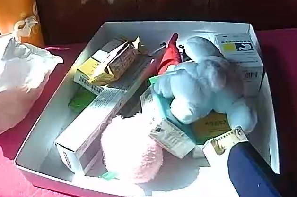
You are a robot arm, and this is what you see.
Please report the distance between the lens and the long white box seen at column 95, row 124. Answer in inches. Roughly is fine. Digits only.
12
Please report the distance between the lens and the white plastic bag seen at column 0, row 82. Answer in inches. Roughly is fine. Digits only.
13
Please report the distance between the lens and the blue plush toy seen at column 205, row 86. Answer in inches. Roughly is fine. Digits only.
10
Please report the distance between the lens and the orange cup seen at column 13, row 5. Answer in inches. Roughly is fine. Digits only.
16
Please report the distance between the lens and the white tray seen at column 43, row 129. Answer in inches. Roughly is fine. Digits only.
13
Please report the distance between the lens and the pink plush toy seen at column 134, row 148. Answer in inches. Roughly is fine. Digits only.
10
